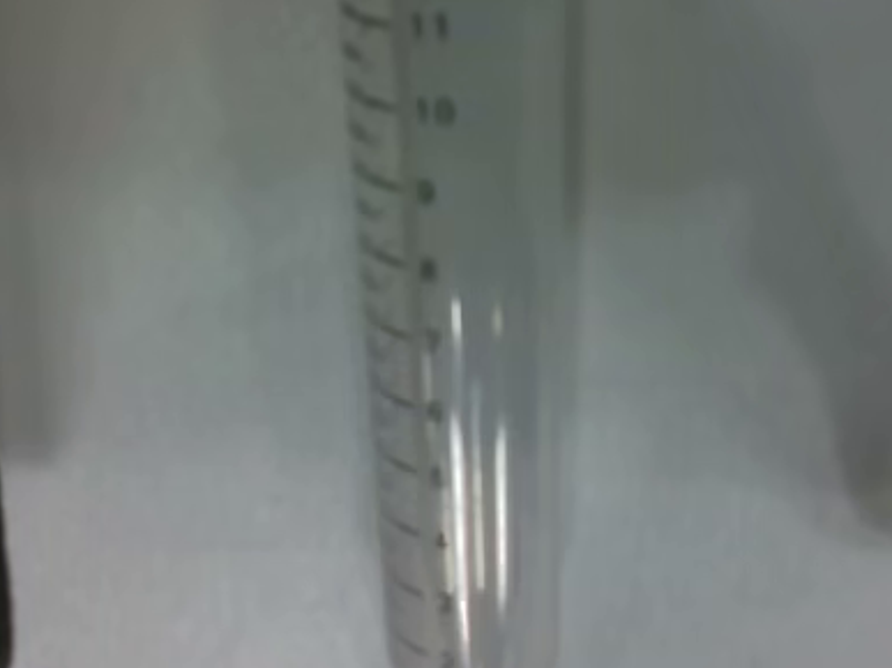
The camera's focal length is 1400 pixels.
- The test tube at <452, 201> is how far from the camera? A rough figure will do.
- Close to 12 cm.
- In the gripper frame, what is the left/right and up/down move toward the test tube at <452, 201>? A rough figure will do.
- Roughly 0 cm to the right and 3 cm up.
